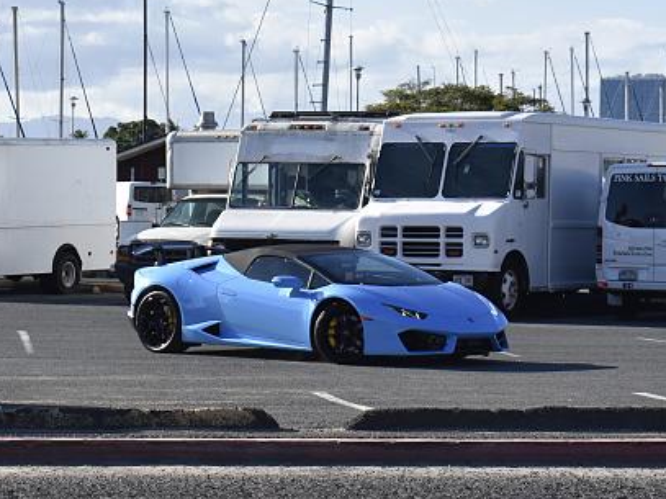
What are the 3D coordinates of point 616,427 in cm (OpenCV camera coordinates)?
(196, 124, 1359)

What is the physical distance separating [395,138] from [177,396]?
46.4 feet

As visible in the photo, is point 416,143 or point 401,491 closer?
point 401,491

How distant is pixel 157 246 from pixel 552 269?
6.29 m

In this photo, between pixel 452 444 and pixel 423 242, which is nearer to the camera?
pixel 452 444

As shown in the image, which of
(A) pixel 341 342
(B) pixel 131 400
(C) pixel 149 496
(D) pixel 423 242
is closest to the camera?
(C) pixel 149 496

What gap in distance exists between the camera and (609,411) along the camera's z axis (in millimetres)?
13681

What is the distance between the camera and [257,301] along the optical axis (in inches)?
788

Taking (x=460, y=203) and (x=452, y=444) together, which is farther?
(x=460, y=203)

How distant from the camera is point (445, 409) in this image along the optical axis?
13469 millimetres

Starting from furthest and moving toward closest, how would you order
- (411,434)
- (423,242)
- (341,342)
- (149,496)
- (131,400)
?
1. (423,242)
2. (341,342)
3. (131,400)
4. (411,434)
5. (149,496)

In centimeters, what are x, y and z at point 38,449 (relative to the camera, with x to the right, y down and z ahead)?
(-176, 119, 1169)

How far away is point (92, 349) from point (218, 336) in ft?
5.27

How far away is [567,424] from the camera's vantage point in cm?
1346

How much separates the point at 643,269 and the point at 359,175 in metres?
4.47

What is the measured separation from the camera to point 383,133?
2936cm

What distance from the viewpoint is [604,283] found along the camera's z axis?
29672mm

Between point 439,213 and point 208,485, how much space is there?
17.8 m

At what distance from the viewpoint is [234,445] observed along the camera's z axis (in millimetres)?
11856

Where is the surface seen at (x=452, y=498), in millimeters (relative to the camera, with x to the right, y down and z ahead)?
(639, 1331, 10488)

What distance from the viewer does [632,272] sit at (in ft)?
96.4

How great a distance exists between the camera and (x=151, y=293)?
20618 mm

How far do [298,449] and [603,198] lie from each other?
18563mm
